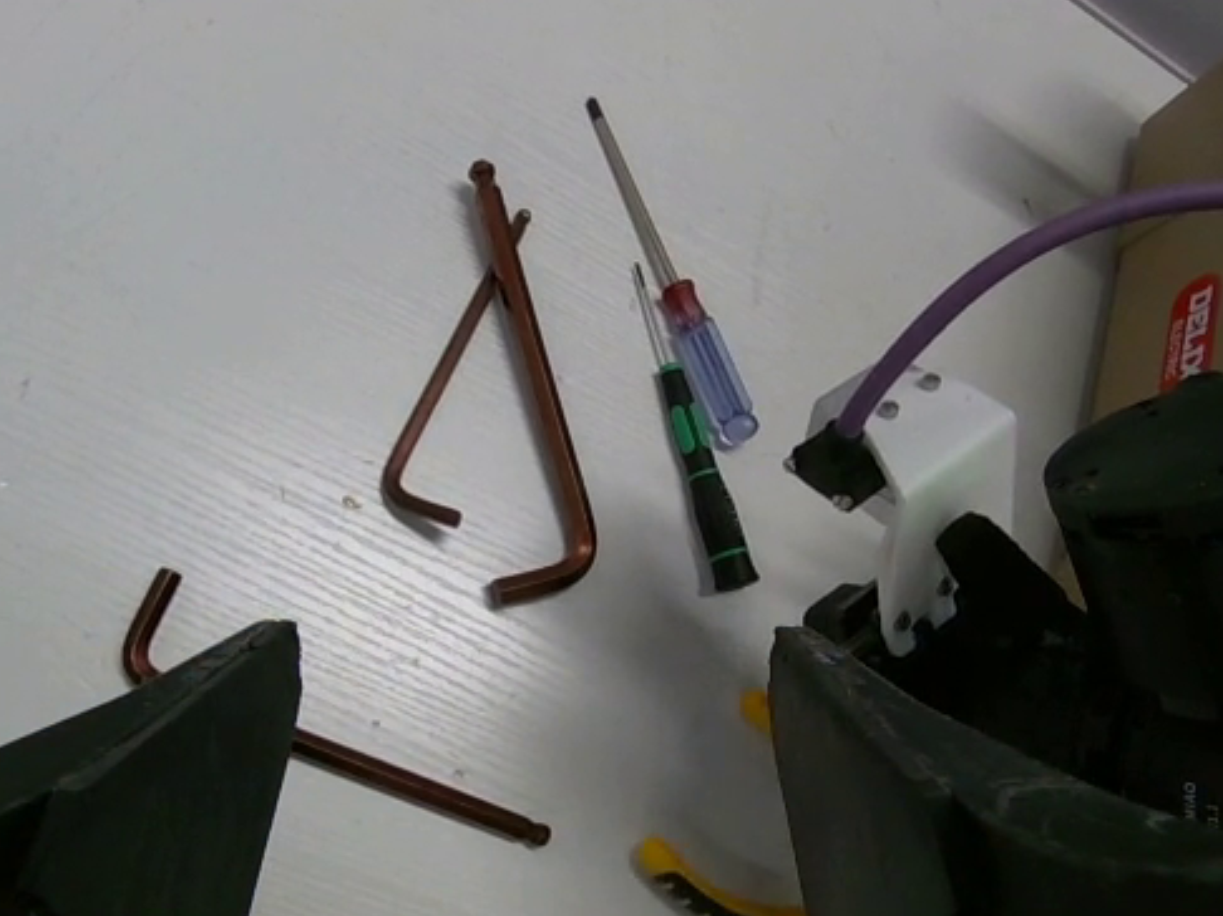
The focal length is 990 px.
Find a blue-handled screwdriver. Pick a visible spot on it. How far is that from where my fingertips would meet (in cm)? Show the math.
Where the fingertips would meet: at (529, 646), depth ~ 14.9 cm
Blue-handled screwdriver: at (698, 343), depth ~ 42.3 cm
Forward = object depth - fingertip depth = 42.3 - 14.9 = 27.4 cm
Right of the fingertips ~ 6.2 cm
Down from the fingertips ~ -9.9 cm
Distance = sqrt(forward**2 + right**2 + down**2) = sqrt(27.4**2 + 6.2**2 + (-9.9)**2) = 29.8 cm
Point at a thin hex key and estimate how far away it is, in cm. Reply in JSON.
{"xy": [401, 499], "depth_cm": 36.2}
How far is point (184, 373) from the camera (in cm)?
35.3
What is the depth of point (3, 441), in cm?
32.7
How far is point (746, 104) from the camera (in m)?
0.479
